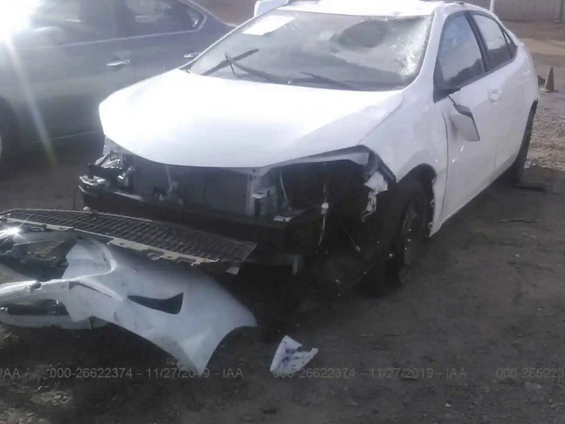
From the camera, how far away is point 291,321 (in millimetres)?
3905

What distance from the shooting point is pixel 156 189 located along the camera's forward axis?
13.0 ft

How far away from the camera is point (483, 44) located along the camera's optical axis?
5.50 m

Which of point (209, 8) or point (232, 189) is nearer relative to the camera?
point (232, 189)

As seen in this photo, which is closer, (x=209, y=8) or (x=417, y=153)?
(x=417, y=153)

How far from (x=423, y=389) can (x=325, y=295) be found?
644 millimetres

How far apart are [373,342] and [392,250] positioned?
1.81 feet

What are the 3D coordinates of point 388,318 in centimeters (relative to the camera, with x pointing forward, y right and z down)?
(407, 56, 56)

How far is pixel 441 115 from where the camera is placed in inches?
175

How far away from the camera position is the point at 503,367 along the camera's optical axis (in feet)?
12.0

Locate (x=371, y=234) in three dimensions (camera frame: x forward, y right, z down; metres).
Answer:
(3.86, 0.45, 0.11)

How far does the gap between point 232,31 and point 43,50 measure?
1.75 m

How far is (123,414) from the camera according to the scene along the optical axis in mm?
3144

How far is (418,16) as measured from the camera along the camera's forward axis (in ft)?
16.3

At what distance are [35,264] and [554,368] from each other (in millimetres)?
2562

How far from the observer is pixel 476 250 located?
16.8 ft

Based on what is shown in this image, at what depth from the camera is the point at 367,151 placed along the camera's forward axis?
3765 mm

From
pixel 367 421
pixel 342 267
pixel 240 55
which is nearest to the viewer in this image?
pixel 367 421

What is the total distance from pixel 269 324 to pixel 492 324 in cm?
121

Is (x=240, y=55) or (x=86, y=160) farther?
(x=86, y=160)

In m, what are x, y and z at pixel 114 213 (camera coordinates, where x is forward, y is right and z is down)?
(4.04, -0.89, 0.01)

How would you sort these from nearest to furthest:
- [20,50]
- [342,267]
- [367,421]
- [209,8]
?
[367,421]
[342,267]
[20,50]
[209,8]

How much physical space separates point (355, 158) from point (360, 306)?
0.88 metres
